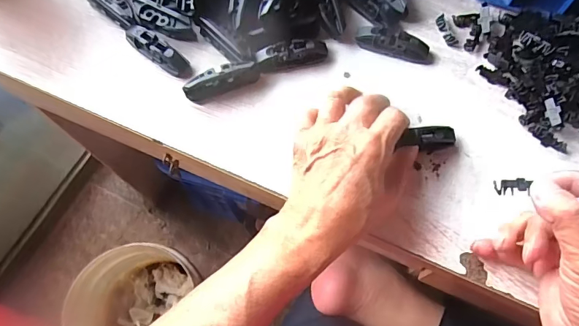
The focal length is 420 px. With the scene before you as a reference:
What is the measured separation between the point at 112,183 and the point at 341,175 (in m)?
1.02

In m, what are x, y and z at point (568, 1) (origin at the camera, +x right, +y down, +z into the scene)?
(0.265, -0.154, 0.384)

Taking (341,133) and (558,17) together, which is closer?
(341,133)

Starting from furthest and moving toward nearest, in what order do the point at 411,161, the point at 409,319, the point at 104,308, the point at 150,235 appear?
the point at 150,235
the point at 104,308
the point at 409,319
the point at 411,161

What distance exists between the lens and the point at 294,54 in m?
0.40

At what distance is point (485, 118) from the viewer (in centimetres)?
38.7

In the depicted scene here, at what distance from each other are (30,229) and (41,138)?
25.6 cm

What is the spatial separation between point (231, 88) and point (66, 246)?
3.128 feet

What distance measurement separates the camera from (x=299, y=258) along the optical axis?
11.79 inches

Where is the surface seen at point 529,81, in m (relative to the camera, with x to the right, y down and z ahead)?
(0.228, -0.077, 0.385)

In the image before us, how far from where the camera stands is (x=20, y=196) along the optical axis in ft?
4.07

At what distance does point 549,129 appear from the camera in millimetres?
371

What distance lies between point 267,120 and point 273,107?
14 mm

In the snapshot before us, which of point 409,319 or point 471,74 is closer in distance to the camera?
point 471,74

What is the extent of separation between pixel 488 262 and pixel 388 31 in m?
0.23

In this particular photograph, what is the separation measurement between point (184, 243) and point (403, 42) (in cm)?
88.3

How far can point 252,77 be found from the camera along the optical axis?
40.3 centimetres

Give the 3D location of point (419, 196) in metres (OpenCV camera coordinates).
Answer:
(0.115, 0.030, 0.360)

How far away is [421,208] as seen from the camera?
356 millimetres

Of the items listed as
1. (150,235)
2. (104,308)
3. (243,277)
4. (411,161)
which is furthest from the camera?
(150,235)

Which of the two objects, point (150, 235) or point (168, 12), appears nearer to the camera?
point (168, 12)

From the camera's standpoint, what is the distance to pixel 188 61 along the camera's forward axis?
414mm

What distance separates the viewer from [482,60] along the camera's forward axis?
1.323ft
